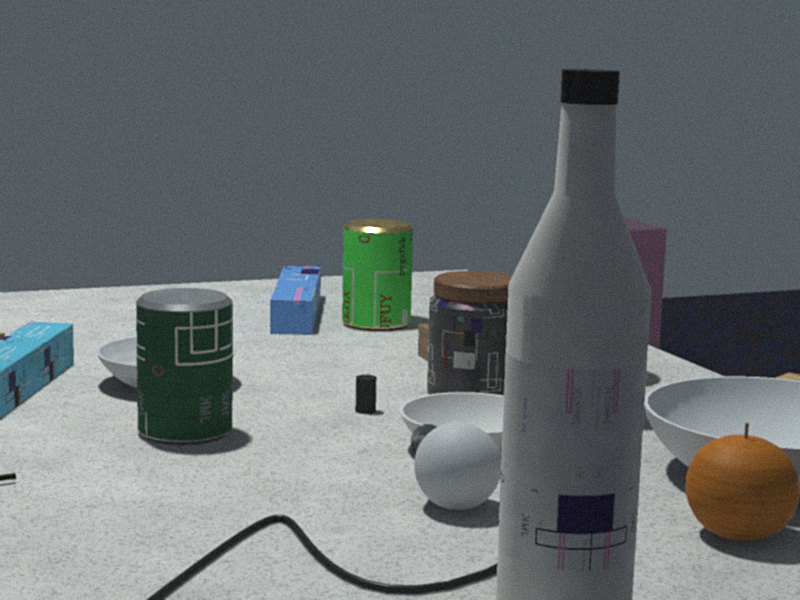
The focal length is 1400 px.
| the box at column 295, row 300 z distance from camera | 144.0 centimetres |
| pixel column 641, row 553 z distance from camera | 87.6 centimetres |
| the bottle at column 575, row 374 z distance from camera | 72.1 centimetres |
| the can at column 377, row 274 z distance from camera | 145.6 centimetres |
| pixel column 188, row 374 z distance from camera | 105.5 centimetres |
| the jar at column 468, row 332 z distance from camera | 116.9 centimetres |
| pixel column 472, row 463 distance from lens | 91.6 centimetres |
